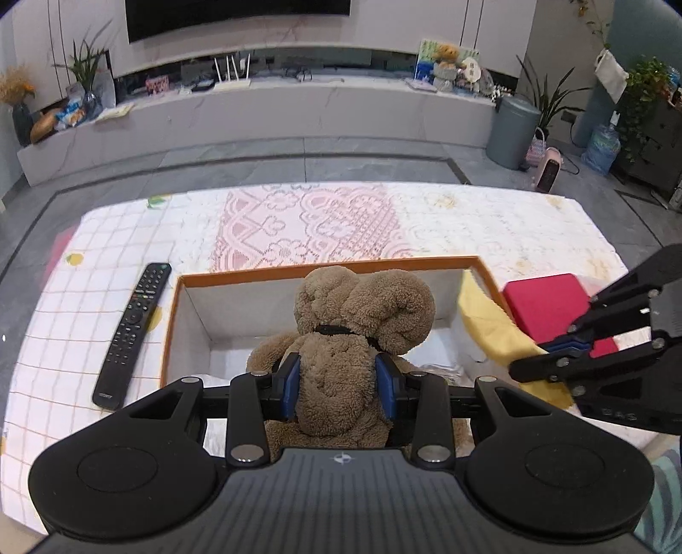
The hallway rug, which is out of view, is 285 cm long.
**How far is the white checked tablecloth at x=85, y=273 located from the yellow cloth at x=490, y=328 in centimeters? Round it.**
54cm

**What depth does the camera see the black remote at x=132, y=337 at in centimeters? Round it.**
31cm

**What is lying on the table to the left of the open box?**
A black remote control is lying on the table to the left of the box.

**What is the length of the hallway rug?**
The hallway rug is 285 cm long.

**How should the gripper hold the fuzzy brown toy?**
Squeeze it gently around its soft body and lift it slowly so it doesn't slip.

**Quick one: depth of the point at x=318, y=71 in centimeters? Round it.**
146cm

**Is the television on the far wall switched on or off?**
It looks switched off.

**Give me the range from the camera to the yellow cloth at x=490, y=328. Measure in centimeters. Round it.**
19cm

